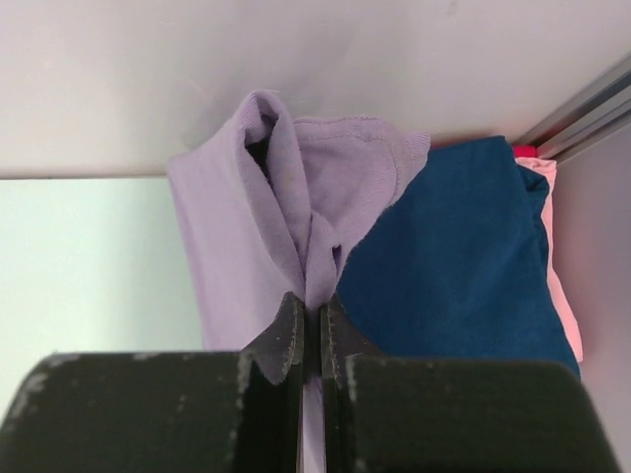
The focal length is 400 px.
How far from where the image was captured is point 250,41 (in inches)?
8.48

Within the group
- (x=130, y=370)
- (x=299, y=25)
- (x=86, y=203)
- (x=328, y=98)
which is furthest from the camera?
(x=86, y=203)

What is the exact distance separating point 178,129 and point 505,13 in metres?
0.229

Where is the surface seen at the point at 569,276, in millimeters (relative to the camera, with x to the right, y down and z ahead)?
(239, 38, 373)

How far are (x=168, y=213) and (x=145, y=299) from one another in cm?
8.4

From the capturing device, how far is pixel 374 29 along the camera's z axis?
0.216 m

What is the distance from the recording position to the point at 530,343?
331 mm

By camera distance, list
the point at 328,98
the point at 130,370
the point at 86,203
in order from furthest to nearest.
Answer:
the point at 86,203 → the point at 328,98 → the point at 130,370

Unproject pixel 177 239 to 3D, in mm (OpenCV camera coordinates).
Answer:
(-133, 2, 385)

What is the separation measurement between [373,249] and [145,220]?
21.8 centimetres

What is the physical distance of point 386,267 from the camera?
1.115 feet

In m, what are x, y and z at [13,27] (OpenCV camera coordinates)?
(-0.146, -0.101, 0.194)

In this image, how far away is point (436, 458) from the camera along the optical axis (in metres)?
0.035

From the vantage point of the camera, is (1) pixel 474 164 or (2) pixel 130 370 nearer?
(2) pixel 130 370

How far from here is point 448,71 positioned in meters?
0.262

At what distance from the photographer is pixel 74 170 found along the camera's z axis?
0.367 metres

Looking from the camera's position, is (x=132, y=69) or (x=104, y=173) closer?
(x=132, y=69)

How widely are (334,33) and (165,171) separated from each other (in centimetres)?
23.5

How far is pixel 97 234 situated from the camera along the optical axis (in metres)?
0.377

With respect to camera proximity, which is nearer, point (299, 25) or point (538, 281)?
point (299, 25)

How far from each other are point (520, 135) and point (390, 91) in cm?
17.6

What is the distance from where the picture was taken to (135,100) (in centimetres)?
26.3

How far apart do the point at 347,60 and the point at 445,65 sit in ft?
0.214
